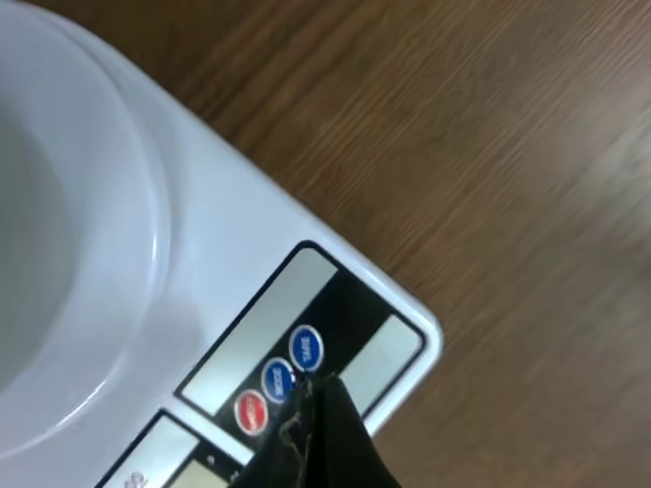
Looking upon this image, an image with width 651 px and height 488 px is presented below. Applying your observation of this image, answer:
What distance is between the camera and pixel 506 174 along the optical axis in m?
0.161

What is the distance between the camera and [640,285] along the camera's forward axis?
0.160m

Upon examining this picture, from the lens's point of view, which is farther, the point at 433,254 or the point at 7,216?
the point at 433,254

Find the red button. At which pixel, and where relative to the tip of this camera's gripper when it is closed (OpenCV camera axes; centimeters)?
[252, 410], offset (-2.4, 2.2, 5.1)

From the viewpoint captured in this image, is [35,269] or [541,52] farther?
[541,52]

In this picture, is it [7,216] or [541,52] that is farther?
[541,52]

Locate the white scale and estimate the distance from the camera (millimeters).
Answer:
(247, 231), 141 millimeters

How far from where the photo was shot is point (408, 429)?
0.165m

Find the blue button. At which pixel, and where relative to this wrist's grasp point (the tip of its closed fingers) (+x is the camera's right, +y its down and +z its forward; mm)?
(275,380), offset (-16, 11, 51)

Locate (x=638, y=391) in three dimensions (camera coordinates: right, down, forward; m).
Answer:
(0.116, 0.055, 0.162)

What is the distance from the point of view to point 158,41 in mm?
163

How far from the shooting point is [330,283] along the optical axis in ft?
0.471

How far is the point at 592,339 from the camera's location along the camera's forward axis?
16.2 centimetres

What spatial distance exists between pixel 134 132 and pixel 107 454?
0.346 ft

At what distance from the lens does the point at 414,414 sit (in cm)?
16.5

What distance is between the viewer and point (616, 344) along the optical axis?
0.161 metres

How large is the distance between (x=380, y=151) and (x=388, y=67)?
0.101 ft

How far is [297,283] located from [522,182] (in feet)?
0.297

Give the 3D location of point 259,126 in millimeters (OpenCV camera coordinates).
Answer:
(-24, -43, 163)
